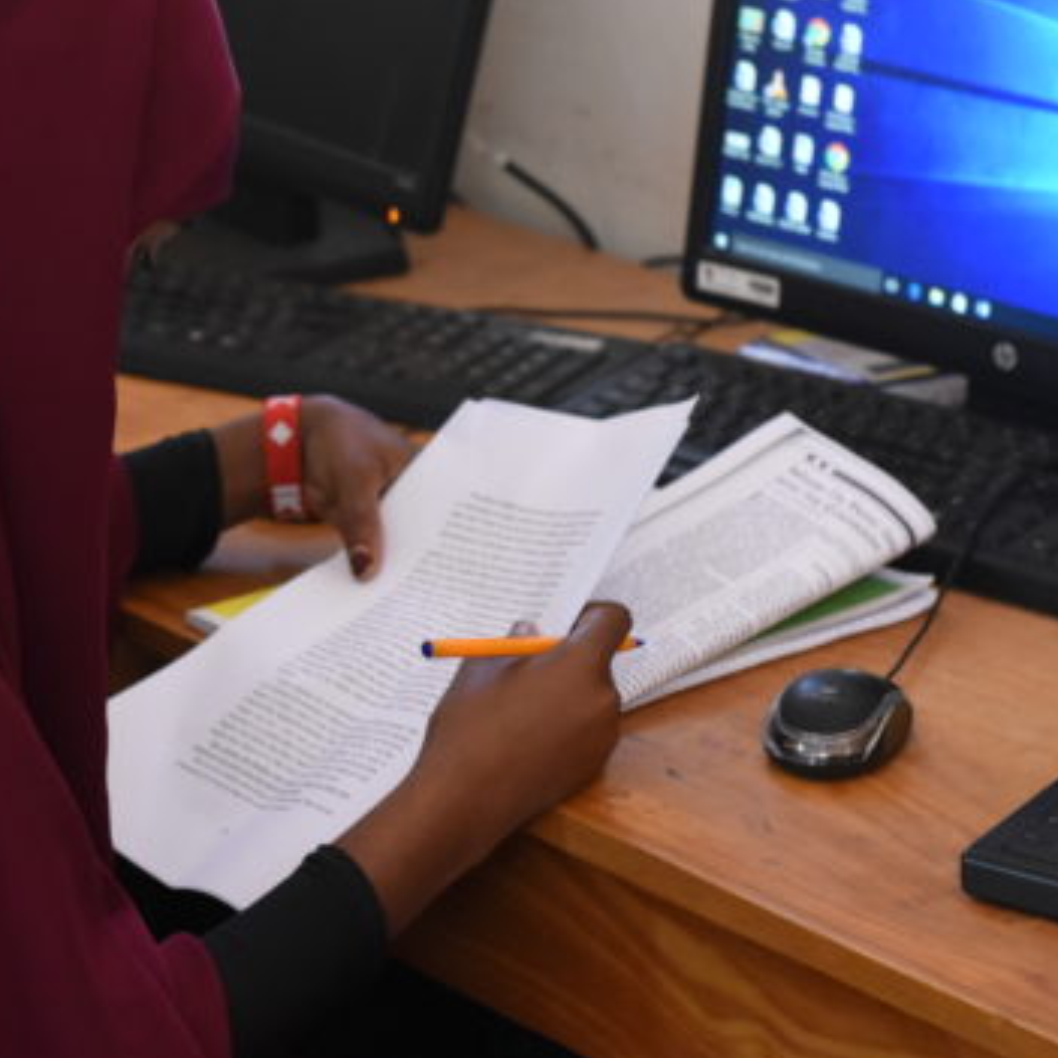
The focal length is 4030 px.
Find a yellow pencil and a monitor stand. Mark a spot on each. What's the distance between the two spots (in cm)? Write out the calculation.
Yellow pencil: at (501, 646), depth ~ 208.5 cm
Monitor stand: at (293, 248), depth ~ 285.1 cm
Difference across the image ~ 26.4 cm
Depth difference = 285.1 - 208.5 = 76.6 cm
Straight-line distance = sqrt(difference across the image**2 + depth difference**2) = sqrt(26.4**2 + 76.6**2) = 81.0 cm
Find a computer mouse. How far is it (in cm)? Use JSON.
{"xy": [836, 724], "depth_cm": 201.7}
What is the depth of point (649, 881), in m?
1.963
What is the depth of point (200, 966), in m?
1.930
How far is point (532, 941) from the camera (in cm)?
206.3
